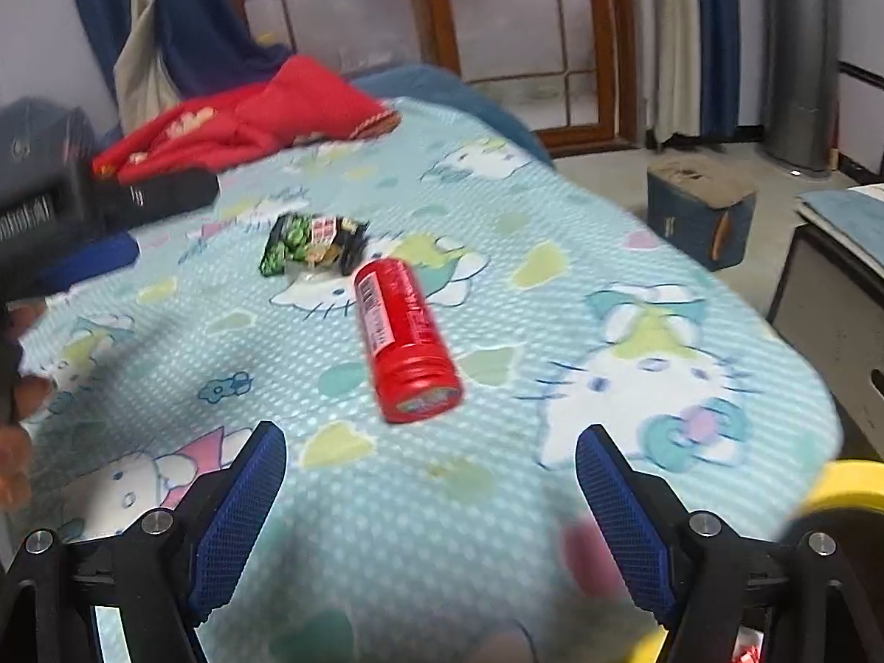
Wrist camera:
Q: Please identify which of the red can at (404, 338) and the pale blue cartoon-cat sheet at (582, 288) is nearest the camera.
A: Closer: the red can
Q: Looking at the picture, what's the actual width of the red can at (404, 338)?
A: 3.2 centimetres, roughly.
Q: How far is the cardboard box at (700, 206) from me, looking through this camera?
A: Roughly 98.8 centimetres.
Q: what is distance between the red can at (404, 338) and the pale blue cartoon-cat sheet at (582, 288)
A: Around 10.0 centimetres, point to point.
